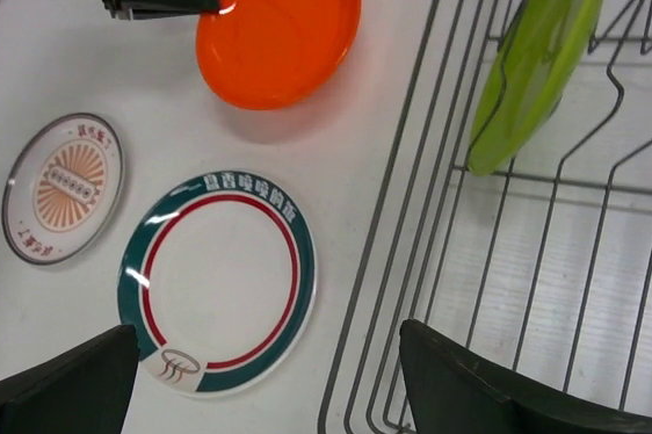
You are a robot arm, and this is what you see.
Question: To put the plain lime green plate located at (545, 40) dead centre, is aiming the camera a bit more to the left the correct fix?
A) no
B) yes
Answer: A) no

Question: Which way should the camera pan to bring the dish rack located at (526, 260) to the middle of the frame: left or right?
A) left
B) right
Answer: B) right

